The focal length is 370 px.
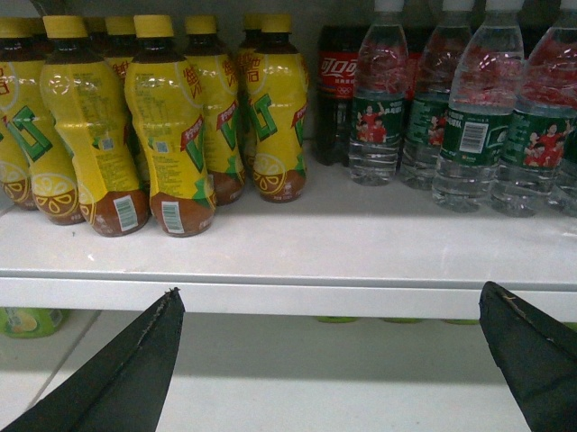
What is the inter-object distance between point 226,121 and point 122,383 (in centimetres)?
36.2

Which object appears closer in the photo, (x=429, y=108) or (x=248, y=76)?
(x=248, y=76)

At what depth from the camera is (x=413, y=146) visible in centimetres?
46.8

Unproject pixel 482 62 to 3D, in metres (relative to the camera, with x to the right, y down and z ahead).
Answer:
(0.187, -0.164, 0.358)

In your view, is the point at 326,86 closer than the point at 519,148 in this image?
No

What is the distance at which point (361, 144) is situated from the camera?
0.472m

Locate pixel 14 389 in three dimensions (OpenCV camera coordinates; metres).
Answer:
(-0.400, 0.234, 0.518)

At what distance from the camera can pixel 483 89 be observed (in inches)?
14.34

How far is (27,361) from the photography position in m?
0.556

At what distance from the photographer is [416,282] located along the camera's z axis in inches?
13.02

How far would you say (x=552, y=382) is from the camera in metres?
0.077

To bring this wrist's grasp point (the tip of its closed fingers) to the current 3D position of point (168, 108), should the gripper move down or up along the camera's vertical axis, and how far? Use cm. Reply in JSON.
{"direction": "up", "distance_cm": 12.5}

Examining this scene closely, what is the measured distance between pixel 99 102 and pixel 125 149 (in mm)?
52

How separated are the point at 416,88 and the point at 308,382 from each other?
1.396ft

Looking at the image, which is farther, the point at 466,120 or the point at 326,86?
the point at 326,86

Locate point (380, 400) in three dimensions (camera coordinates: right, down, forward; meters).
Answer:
(0.117, 0.243, 0.501)

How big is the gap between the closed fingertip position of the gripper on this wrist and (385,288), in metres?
0.240

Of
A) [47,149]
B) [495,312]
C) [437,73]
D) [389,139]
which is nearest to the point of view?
[495,312]

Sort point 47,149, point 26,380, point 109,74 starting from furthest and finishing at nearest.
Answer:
point 26,380, point 47,149, point 109,74

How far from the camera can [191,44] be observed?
36.1 cm

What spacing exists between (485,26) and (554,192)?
0.212 meters

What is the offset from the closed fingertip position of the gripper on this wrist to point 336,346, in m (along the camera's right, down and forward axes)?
(0.057, 0.170, 0.479)

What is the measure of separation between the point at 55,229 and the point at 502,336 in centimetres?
44.4

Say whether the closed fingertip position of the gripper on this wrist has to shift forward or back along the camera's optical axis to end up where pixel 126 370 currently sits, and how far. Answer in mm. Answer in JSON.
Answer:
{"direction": "back", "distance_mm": 29}

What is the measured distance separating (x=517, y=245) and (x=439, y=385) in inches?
10.05

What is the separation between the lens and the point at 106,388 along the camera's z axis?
6.5 centimetres

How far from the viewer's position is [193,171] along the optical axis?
1.162ft
